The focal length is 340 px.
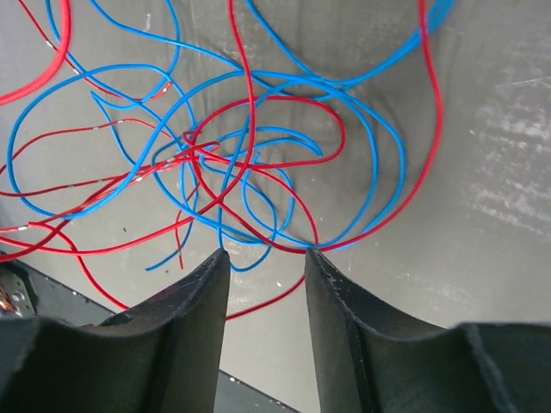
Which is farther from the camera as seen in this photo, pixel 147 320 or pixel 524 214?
pixel 524 214

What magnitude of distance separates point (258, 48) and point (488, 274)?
15.7cm

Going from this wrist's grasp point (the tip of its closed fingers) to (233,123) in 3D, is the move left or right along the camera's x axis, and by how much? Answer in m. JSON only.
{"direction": "left", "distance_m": 0.019}

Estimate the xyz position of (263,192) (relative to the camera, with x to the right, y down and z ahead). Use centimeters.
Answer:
(-0.7, -1.0, 20.0)

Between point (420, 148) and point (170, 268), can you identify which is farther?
point (170, 268)

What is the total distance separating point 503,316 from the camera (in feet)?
0.559

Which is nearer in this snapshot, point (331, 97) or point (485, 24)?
point (485, 24)

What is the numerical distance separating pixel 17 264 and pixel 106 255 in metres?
0.182

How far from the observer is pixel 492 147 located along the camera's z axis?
139 mm

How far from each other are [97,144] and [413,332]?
0.248m

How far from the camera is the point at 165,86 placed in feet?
0.639

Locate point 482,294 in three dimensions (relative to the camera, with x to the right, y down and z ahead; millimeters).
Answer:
(105, 43, 170)

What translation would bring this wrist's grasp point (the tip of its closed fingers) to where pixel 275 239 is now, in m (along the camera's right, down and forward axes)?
(0.003, -0.001, 0.063)

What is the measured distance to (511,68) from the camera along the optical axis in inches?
4.91

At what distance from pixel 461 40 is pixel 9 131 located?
339 mm

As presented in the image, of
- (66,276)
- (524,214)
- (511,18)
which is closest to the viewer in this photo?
(511,18)

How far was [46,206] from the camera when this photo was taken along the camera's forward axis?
0.315 metres

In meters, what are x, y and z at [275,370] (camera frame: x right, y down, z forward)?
(0.000, 0.132, 0.275)

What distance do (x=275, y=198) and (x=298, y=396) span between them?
181 millimetres

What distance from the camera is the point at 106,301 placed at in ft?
1.144

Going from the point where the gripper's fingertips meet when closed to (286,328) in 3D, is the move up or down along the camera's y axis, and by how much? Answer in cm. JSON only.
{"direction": "down", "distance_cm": 6.7}

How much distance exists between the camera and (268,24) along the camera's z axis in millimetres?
155

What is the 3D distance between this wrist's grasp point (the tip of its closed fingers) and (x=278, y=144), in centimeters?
6.4

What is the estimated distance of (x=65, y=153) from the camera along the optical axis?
0.869 feet

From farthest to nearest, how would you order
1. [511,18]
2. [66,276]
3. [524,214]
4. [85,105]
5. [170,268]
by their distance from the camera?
[66,276], [170,268], [85,105], [524,214], [511,18]

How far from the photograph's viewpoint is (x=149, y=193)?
243mm

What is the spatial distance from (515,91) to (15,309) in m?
0.562
